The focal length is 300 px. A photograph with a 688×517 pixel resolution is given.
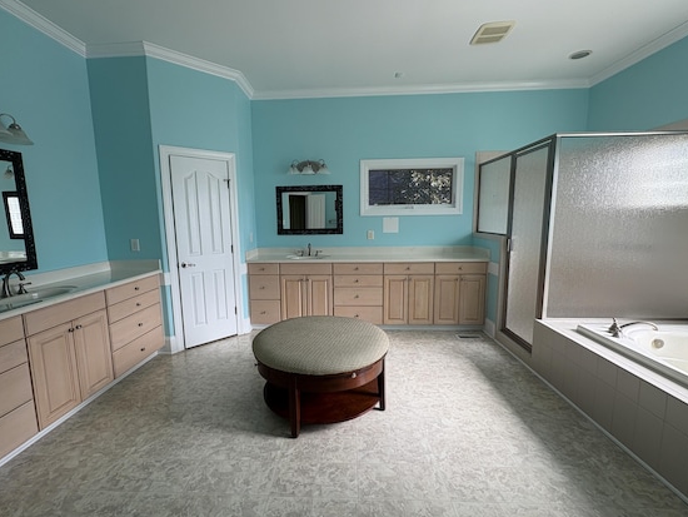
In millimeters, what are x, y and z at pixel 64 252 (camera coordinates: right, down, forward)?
(-2339, -51, 2418)

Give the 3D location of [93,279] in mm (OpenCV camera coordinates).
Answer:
(-2115, 179, 2446)

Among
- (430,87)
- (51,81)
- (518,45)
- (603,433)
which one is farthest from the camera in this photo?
(430,87)

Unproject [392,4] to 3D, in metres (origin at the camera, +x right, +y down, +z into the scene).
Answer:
(0.34, -1.83, 2.20)

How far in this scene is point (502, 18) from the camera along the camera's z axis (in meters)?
2.40

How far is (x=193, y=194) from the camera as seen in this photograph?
9.66 ft

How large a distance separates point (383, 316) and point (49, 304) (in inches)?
115

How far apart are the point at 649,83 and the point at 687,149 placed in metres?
1.02

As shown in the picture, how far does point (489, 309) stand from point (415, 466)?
2309mm

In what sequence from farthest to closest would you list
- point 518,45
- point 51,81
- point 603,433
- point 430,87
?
point 430,87 → point 518,45 → point 51,81 → point 603,433

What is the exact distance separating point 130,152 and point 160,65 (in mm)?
830

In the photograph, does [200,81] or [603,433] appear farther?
[200,81]

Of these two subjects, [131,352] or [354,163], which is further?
[354,163]

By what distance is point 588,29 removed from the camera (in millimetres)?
2591

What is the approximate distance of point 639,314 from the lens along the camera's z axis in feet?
8.23

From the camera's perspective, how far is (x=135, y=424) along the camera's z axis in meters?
1.94

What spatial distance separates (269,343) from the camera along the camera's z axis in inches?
80.2

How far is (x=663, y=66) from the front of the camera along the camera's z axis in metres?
2.77

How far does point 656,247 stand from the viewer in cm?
244

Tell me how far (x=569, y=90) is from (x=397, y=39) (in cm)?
240

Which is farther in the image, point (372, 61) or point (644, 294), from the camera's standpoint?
point (372, 61)

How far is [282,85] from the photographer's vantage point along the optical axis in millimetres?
3521

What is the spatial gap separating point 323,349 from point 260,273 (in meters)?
1.83
